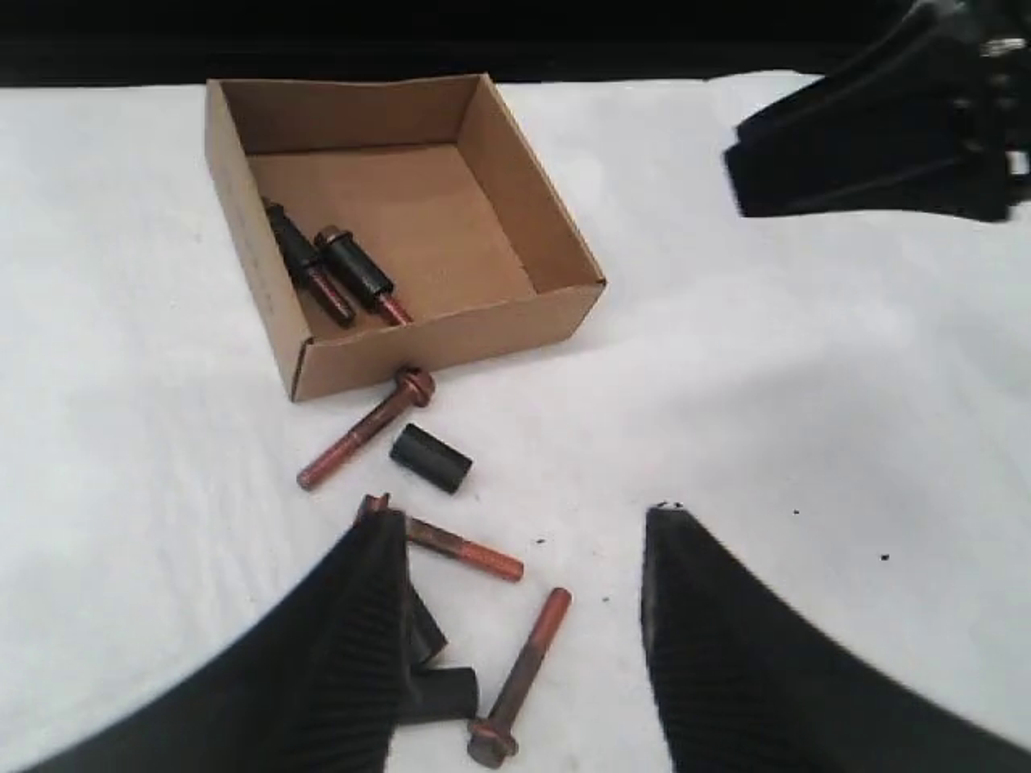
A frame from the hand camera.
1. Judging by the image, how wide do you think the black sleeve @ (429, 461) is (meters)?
0.017 meters
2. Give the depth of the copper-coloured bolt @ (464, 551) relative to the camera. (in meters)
0.328 meters
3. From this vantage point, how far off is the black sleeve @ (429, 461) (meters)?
0.342 meters
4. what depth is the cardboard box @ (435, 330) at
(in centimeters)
34.9 centimeters
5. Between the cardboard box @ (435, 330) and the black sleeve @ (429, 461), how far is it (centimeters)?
5.7 centimeters
